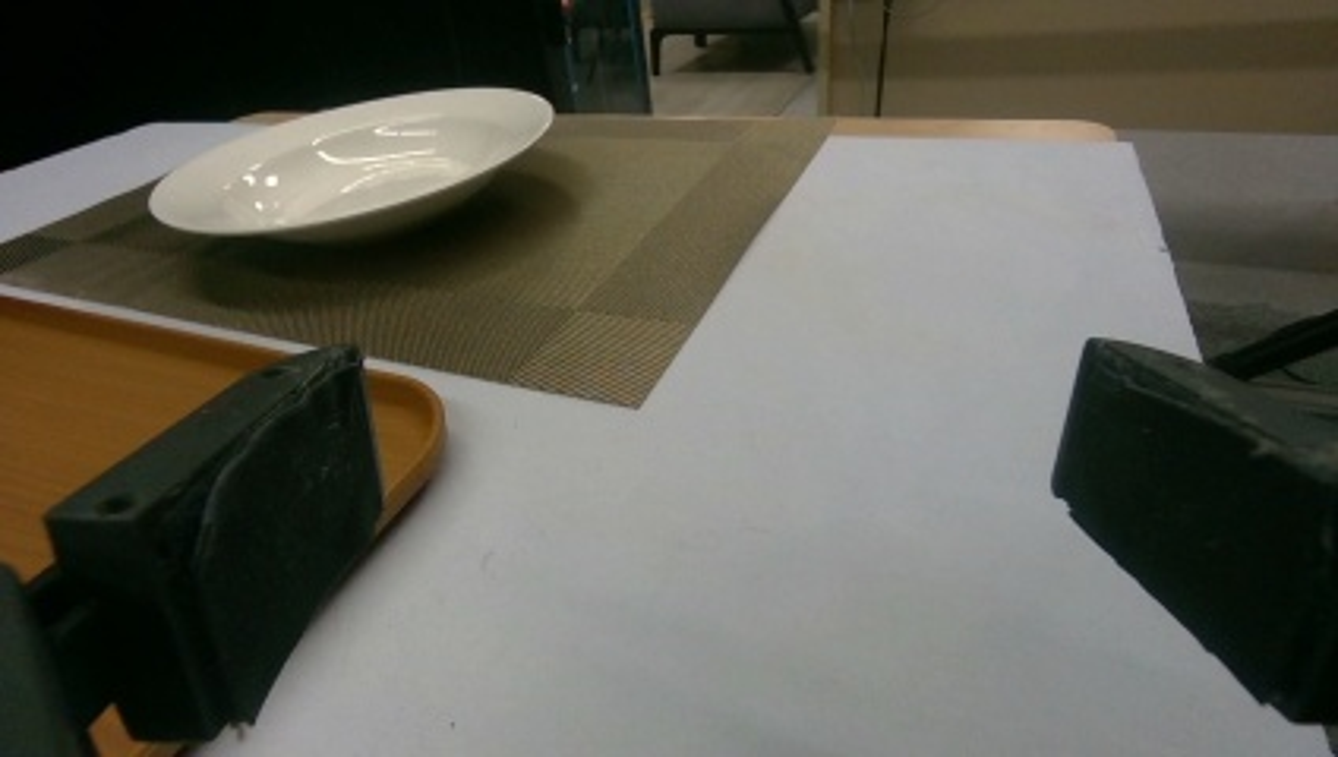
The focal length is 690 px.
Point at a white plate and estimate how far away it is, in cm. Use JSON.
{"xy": [351, 156], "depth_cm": 43.5}
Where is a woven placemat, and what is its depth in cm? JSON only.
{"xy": [632, 238], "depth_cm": 33.0}
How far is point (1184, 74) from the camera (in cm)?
122.8
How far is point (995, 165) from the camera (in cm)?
35.0
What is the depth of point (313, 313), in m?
0.305
